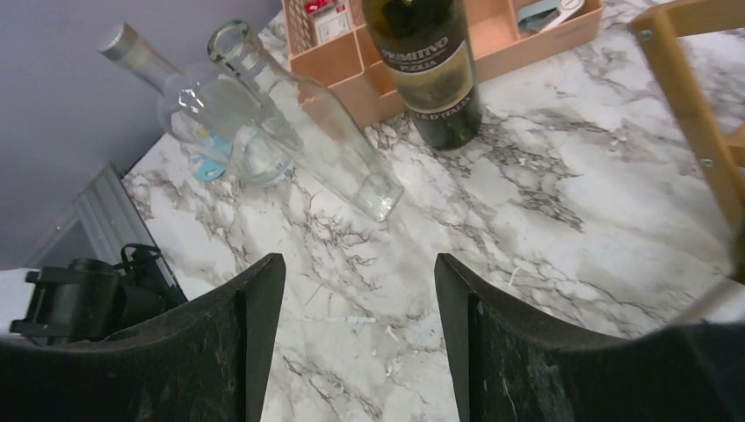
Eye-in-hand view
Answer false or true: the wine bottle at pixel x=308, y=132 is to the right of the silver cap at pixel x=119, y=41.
true
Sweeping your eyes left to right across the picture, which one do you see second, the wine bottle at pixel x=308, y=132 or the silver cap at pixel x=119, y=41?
the wine bottle
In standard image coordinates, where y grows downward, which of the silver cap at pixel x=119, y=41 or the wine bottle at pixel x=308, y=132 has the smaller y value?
the silver cap
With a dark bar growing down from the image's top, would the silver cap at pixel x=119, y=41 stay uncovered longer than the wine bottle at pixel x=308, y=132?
no
